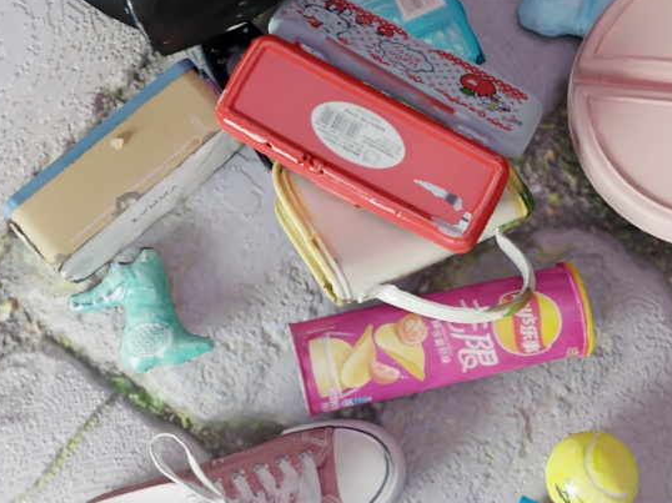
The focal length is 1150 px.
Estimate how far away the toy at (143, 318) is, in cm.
82.9
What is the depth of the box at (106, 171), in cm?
81.9
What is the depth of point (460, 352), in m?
0.79
